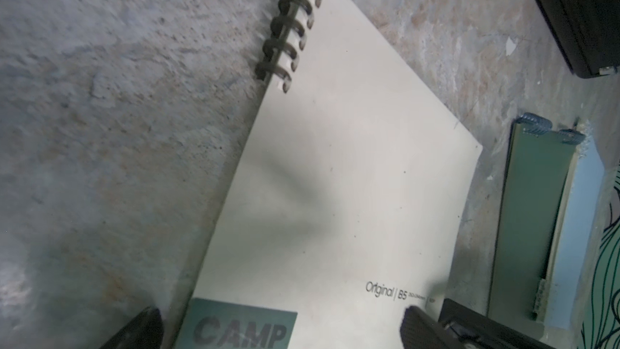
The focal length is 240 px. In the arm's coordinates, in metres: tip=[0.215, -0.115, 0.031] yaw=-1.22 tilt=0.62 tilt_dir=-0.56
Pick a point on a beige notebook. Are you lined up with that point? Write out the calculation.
Beige notebook: at (333, 240)
Spot straight below the gripper: (254, 285)
Offset right in the image ≈ 0.047 m
Offset up in the image ≈ 0.013 m
Image right, in the arm's axes = (cos(yaw), sin(yaw)) = (cos(-1.22), sin(-1.22)) = (0.344, -0.939)
Image up, in the arm's axes = (-sin(yaw), cos(yaw)) = (0.939, 0.344)
Move = offset right × image right + offset up × image up = 0.047 × (0.344, -0.939) + 0.013 × (0.939, 0.344) = (0.028, -0.040) m
New position = tip + move = (0.215, -0.115) + (0.028, -0.040) = (0.243, -0.155) m
Distance to move = √(0.028² + (-0.040)²) = 0.049 m
Lined up (within 0.02 m)? 0.049 ≥ 0.02, so no
